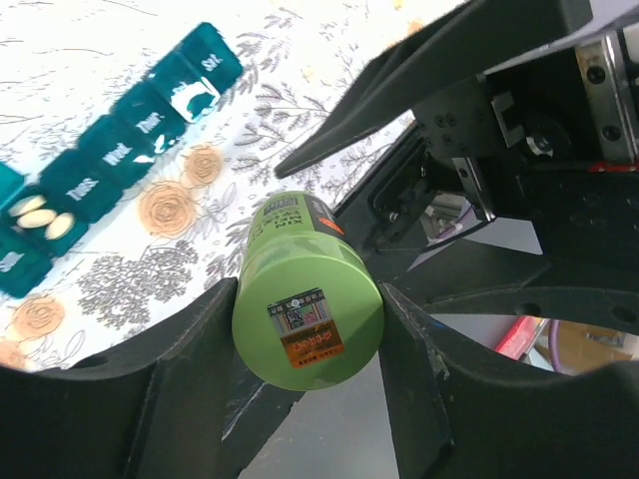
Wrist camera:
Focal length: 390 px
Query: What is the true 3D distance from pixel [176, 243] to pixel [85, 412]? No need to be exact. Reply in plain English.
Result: Close to 25 cm.
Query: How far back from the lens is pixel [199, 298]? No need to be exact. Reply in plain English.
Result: Somewhere near 12 cm.
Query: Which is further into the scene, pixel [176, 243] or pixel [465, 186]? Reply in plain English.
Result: Pixel [176, 243] lies farther out.
